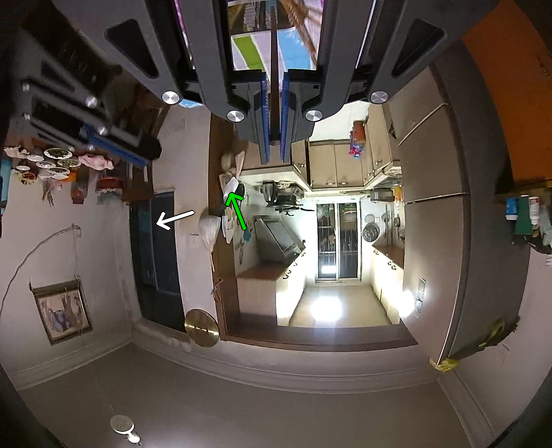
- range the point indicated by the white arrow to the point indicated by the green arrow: 0.81 m
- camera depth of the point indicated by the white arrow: 1.77 m
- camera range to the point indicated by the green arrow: 1.62 m
